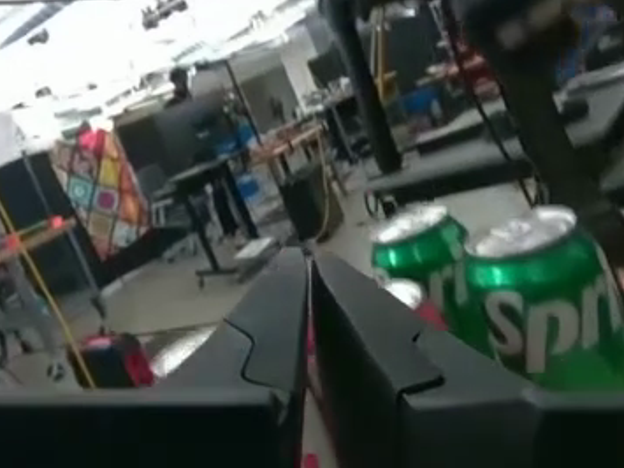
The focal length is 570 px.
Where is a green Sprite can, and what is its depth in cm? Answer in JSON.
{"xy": [538, 271], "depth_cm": 26.0}
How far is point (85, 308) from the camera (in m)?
4.365
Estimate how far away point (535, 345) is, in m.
0.265
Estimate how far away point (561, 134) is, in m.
0.590
